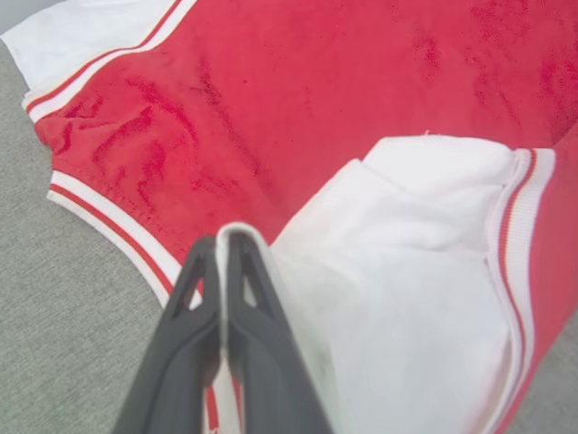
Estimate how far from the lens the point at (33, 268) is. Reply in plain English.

Relative to the camera, the point at (33, 268) sits at a depth of 20.5 centimeters.

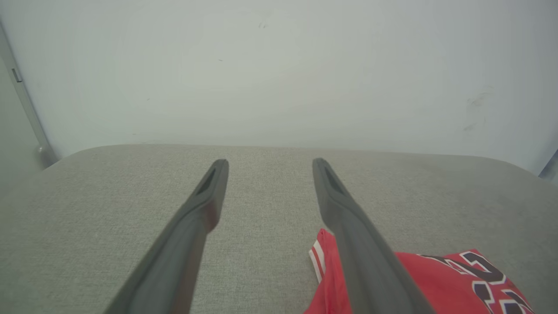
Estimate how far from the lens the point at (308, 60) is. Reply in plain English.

Relative to the camera, the point at (308, 60) sits at a depth of 59.1 centimeters.

